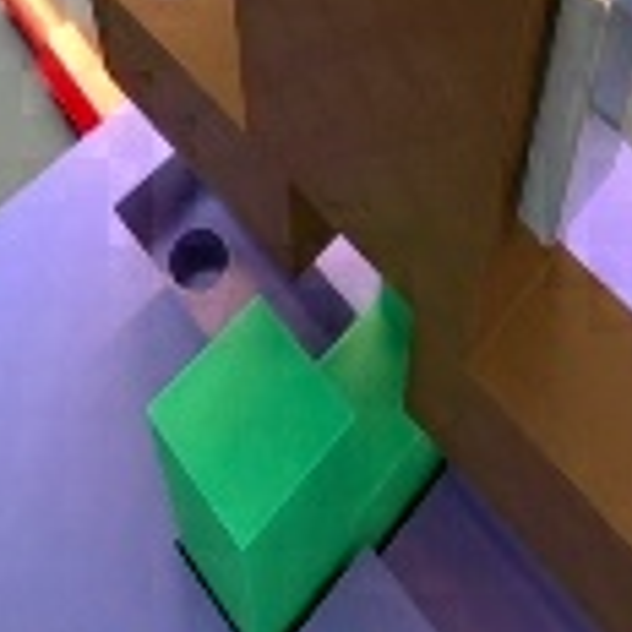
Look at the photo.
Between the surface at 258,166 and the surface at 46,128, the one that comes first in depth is the surface at 258,166.
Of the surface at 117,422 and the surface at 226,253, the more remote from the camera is the surface at 226,253.
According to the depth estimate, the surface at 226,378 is 17.8 centimetres from the camera.
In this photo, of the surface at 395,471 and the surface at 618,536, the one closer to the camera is the surface at 618,536.
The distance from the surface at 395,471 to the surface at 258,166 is 6.9 centimetres.
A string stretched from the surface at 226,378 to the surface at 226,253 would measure 11.1 centimetres.
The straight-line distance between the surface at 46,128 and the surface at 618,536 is 26.4 centimetres.
